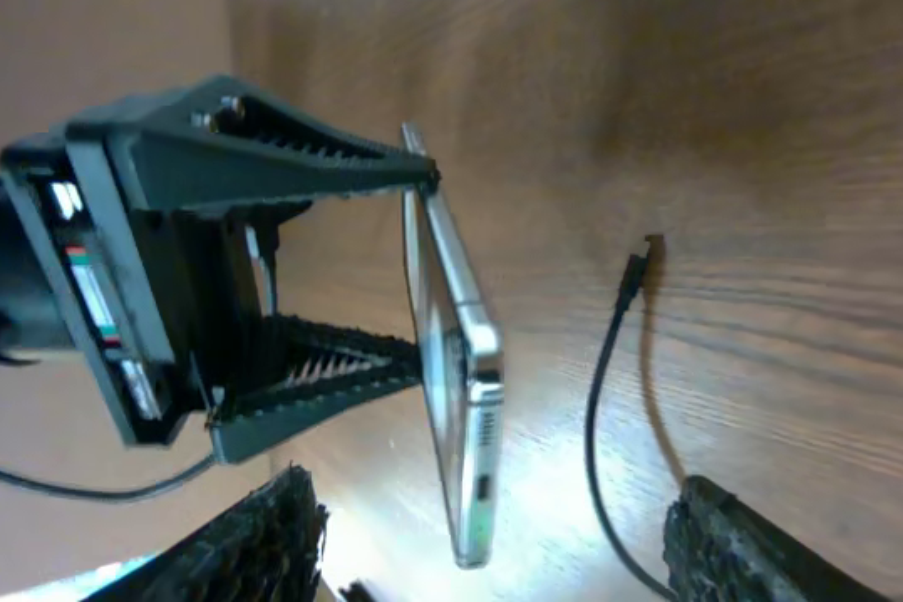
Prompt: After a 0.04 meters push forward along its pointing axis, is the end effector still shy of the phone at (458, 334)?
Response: no

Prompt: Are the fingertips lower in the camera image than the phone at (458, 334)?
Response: yes

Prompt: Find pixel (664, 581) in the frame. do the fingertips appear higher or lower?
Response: higher

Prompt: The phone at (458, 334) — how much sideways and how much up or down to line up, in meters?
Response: left by 0.008; up by 0.021

